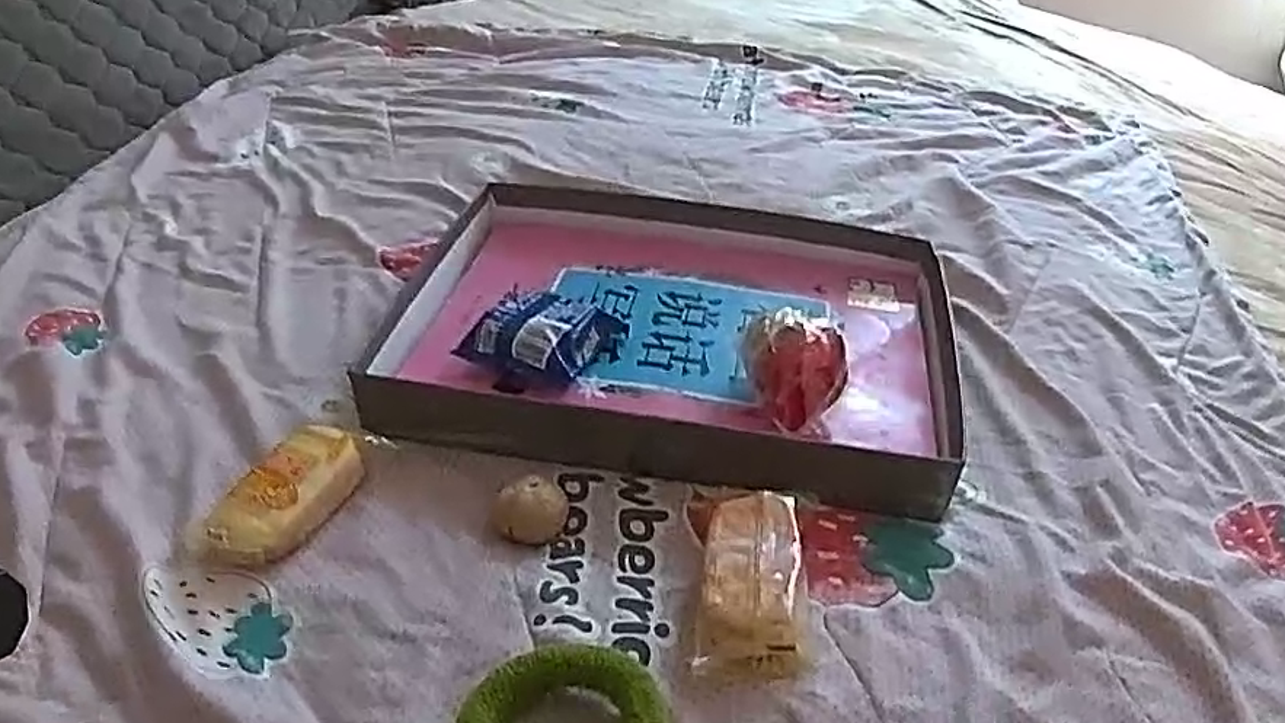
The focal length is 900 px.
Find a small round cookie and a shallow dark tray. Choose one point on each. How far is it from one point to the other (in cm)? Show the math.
Small round cookie: at (527, 506), depth ~ 39.4 cm
Shallow dark tray: at (651, 456), depth ~ 42.3 cm
Offset in the image plane ~ 6.2 cm
Depth offset = 42.3 - 39.4 = 2.9 cm
Straight-line distance = sqrt(offset in the image plane**2 + depth offset**2) = sqrt(6.2**2 + 2.9**2) = 6.8 cm
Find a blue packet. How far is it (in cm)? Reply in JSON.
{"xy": [530, 339], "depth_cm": 46.1}
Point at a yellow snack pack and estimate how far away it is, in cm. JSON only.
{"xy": [280, 499], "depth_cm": 37.9}
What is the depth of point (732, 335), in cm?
50.6
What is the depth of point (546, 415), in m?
0.422
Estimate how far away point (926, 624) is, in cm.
35.2
